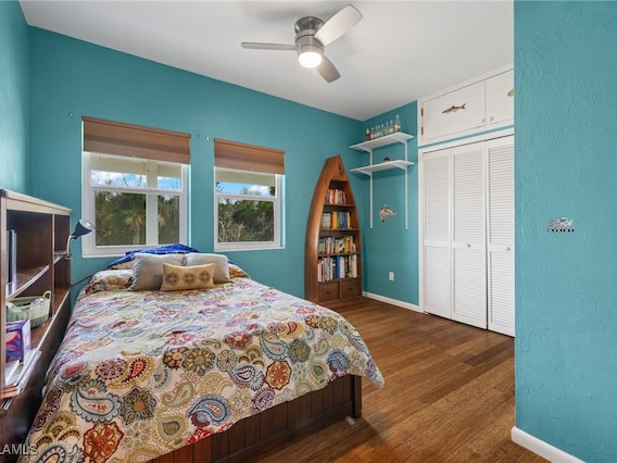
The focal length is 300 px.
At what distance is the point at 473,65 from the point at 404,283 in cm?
264

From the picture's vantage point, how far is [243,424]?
4.75 feet

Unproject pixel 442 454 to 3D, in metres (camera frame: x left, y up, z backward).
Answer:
(-0.68, -1.14, -1.51)

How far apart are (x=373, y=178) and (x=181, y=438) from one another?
399 centimetres

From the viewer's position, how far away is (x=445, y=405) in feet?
6.28

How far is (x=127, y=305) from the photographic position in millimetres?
1966

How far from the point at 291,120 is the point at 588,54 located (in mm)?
3041

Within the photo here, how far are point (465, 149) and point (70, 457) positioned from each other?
3.91 meters

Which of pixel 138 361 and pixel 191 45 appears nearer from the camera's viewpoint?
pixel 138 361

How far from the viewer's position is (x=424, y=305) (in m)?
3.84

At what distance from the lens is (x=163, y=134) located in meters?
3.05

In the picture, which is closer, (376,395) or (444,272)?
(376,395)

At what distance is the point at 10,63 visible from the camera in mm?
1930

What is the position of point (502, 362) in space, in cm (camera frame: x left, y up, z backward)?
(-163, -110, -248)

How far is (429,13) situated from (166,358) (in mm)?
2841

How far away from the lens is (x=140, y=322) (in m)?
1.65

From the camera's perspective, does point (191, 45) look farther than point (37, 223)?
Yes

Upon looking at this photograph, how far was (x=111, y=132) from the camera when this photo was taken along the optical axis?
9.24 ft

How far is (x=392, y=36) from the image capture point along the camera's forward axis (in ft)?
8.28

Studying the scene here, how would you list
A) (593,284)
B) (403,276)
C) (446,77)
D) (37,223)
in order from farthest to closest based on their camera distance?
1. (403,276)
2. (446,77)
3. (37,223)
4. (593,284)

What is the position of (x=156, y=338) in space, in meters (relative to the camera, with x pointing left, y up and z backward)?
(0.72, -0.51, -1.42)

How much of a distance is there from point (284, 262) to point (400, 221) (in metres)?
1.69

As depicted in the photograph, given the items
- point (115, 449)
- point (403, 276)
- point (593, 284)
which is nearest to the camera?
point (115, 449)
